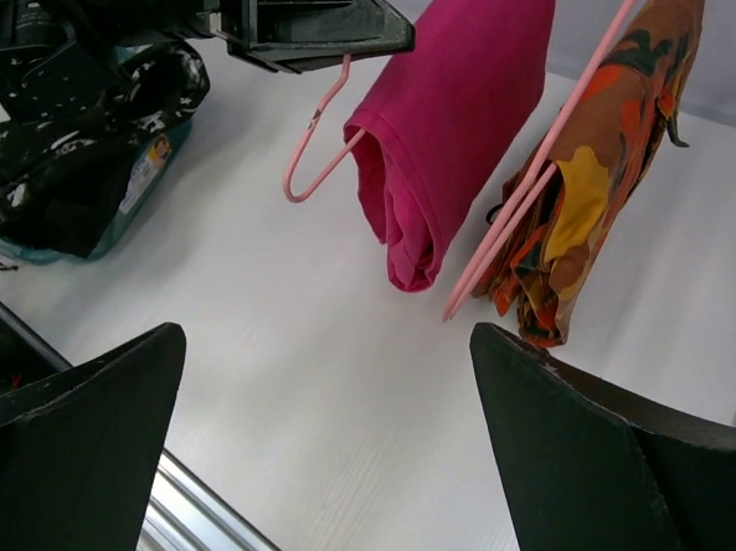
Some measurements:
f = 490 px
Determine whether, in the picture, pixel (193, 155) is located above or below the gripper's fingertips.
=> Above.
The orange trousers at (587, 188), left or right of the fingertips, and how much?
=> Right: 14.8 cm.
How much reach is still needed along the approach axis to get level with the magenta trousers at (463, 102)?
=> 23.4 cm.
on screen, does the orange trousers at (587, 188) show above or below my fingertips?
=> Above.
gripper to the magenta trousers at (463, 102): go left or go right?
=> Right.
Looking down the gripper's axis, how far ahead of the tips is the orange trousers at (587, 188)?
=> 13.3 cm.
